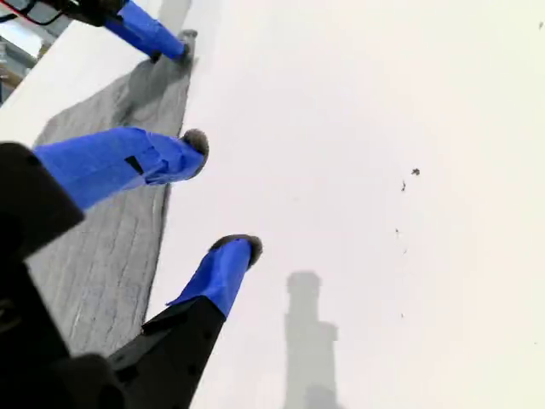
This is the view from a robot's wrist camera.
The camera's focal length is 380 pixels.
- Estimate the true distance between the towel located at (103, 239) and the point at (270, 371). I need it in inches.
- 7.3 inches.
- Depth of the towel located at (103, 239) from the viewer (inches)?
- 12.0 inches.
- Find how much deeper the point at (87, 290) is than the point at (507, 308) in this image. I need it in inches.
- 6.1 inches.
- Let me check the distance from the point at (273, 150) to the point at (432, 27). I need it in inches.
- 4.2 inches.
